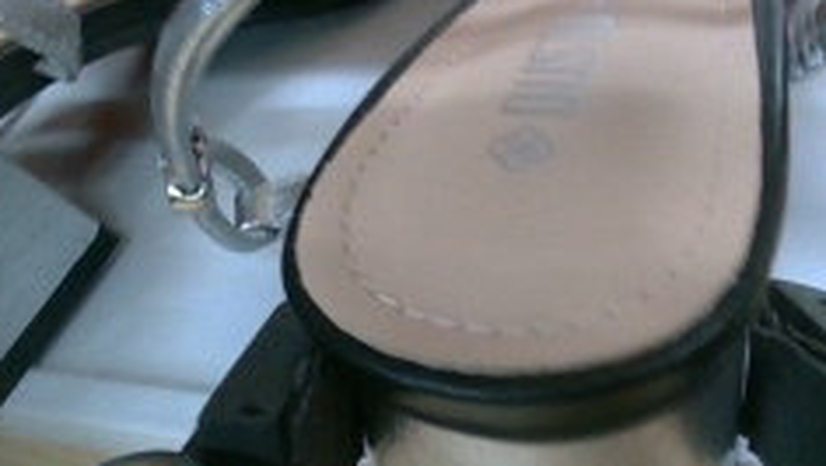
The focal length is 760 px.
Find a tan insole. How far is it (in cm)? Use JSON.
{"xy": [526, 225], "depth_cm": 8.1}
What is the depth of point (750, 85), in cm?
8.9
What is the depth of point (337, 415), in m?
0.080
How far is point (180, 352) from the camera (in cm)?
14.6
